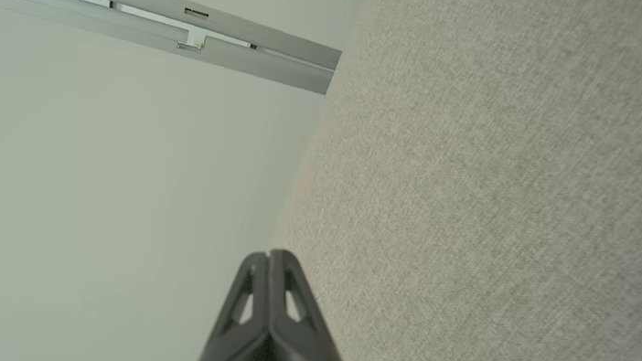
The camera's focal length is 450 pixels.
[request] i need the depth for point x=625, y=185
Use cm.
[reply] That's 15.4cm.
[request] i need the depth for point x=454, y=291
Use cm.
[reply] That's 20.6cm.
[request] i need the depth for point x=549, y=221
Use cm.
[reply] That's 17.4cm.
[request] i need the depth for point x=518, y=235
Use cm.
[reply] That's 18.4cm.
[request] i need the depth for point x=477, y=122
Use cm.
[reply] That's 21.9cm.
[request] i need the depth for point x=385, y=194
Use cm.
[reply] That's 27.4cm.
